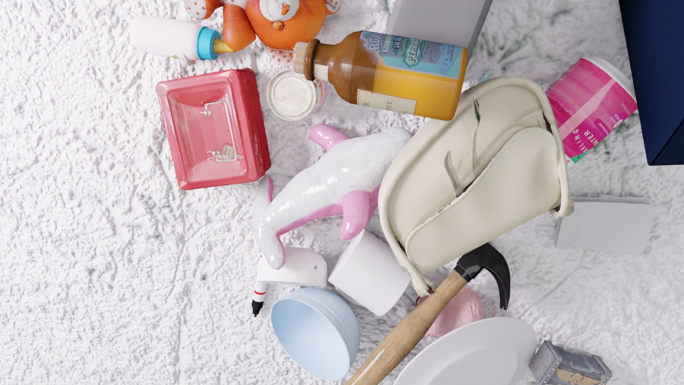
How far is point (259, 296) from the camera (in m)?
0.775
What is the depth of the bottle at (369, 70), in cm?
45.6
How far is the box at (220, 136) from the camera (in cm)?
68.6
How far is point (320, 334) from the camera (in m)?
0.709
